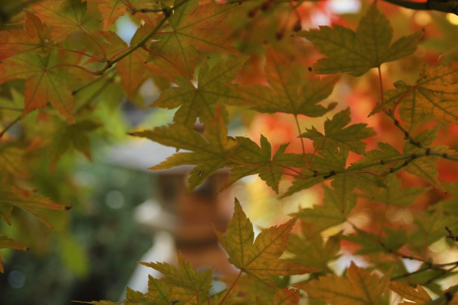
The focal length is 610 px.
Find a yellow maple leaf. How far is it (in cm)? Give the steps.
Pixel: (259, 248)
Edges: (227, 229), (312, 272)
Size in the image = √((312 - 227)² + (272 - 229)²) = 95 px
Real size ≈ 5.5 cm
Depth = focal length × real size / size in the image = 610 × 5.5 / 95 = 35.3 cm
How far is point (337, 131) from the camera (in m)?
0.358
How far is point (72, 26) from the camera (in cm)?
38.5
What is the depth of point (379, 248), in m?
0.445
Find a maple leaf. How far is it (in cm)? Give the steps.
Pixel: (359, 45)
Edges: (316, 48), (421, 36)
Size in the image = √((421 - 316)² + (48 - 36)²) = 106 px
Real size ≈ 6.1 cm
Depth = focal length × real size / size in the image = 610 × 6.1 / 106 = 35.1 cm
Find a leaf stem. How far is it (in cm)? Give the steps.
Pixel: (264, 168)
Edges: (227, 158), (305, 177)
Size in the image = √((305 - 227)² + (177 - 158)²) = 80 px
Real size ≈ 4.4 cm
Depth = focal length × real size / size in the image = 610 × 4.4 / 80 = 33.5 cm
